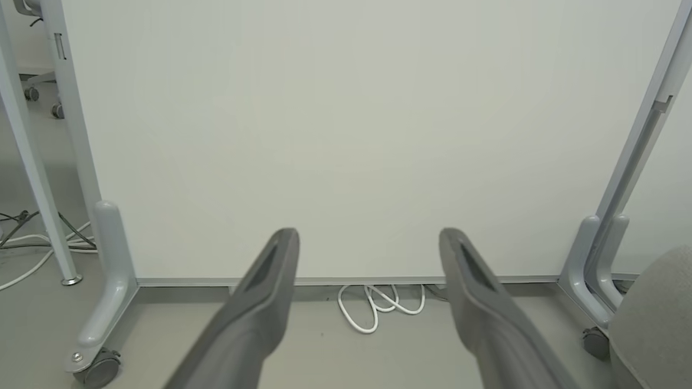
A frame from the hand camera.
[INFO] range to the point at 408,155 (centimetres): 67.5
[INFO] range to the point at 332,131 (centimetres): 64.8
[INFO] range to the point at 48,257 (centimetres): 92.9
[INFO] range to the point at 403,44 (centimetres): 59.4
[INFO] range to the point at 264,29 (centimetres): 57.5
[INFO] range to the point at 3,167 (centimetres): 134.2
